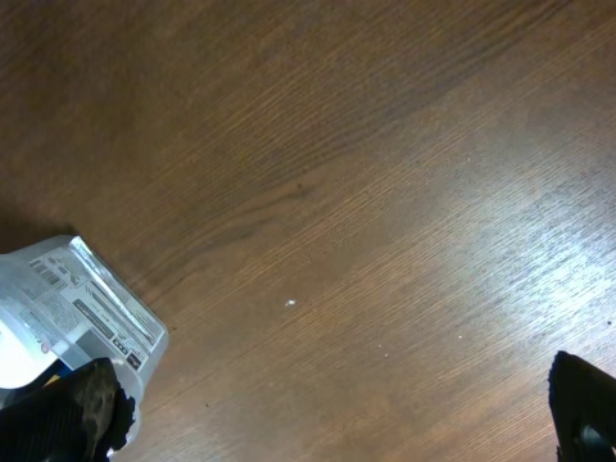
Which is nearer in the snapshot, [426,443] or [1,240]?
[1,240]

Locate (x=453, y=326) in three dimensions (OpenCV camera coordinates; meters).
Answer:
(0.113, 0.074, 0.321)

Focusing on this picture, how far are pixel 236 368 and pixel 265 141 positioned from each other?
178mm

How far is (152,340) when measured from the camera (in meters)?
0.298

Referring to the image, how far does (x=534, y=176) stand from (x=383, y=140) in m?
0.112

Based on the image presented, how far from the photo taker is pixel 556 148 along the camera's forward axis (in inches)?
11.22

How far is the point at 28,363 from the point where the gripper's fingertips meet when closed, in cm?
19.6

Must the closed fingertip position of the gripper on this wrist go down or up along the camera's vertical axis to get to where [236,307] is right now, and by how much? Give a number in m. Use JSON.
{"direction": "down", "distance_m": 0.023}

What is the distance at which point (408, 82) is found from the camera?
0.901 ft

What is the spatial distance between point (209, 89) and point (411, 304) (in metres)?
0.212

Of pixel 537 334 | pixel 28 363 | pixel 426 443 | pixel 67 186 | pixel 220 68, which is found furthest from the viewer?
pixel 426 443

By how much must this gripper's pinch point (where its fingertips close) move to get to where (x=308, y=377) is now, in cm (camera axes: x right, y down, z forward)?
(-0.2, 8.3, 23.8)

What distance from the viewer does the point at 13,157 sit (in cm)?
28.9

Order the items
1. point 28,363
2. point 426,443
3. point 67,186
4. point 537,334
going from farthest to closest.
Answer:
1. point 426,443
2. point 537,334
3. point 67,186
4. point 28,363

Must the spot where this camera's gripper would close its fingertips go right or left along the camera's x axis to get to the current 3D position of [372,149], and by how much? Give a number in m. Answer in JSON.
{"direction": "right", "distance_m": 0.043}

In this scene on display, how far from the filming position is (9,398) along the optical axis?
0.935 feet

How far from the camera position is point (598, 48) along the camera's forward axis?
0.268m

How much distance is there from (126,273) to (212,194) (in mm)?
90

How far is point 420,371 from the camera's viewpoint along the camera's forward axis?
1.086ft

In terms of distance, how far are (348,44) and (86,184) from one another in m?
0.203

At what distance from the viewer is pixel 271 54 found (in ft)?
0.889

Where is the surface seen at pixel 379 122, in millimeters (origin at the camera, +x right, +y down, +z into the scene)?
(49, -74, 282)

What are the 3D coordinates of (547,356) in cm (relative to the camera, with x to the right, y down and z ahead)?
(19.2, 10.0, 32.7)

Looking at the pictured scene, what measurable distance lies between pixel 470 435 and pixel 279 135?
0.960 ft

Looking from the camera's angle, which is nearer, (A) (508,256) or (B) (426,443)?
(A) (508,256)

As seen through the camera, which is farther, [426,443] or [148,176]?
[426,443]

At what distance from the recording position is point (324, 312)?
0.318 metres
